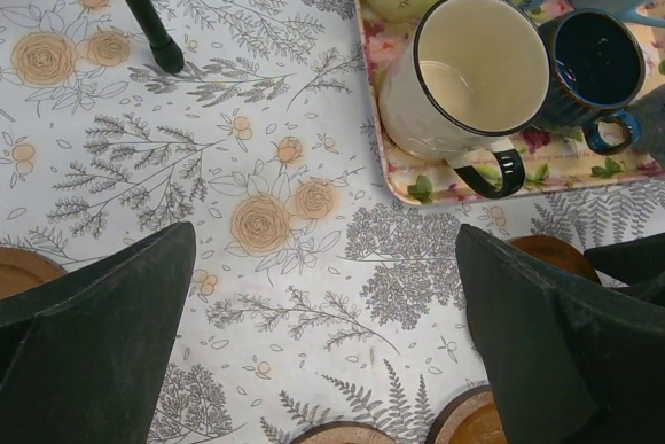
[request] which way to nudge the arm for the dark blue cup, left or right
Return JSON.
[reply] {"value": "right"}
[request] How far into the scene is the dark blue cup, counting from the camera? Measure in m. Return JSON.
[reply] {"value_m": 0.327}
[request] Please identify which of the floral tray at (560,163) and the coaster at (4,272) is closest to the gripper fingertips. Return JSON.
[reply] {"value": "coaster"}
